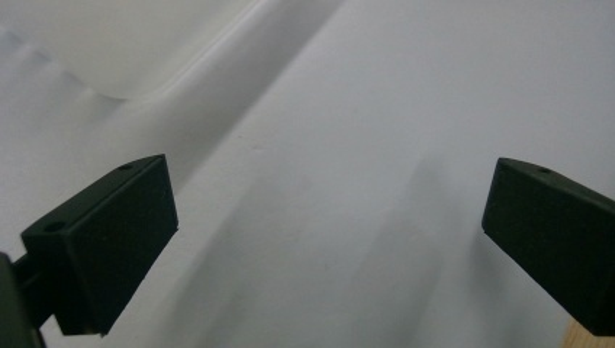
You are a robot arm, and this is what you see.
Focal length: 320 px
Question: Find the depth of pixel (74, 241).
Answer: 5.8 centimetres or so.

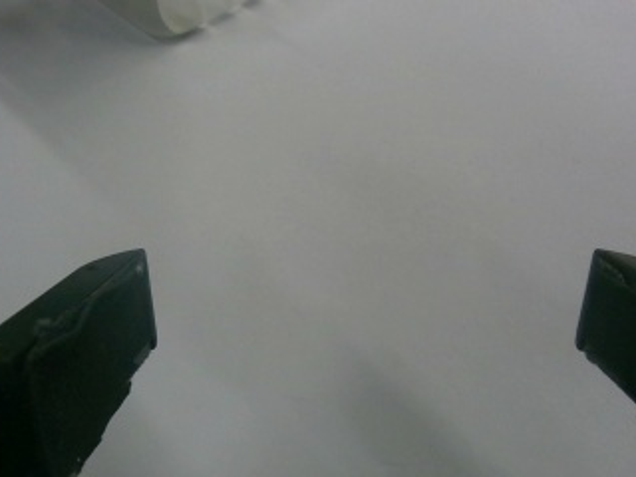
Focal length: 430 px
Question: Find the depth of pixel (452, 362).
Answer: 16.5 centimetres or so.

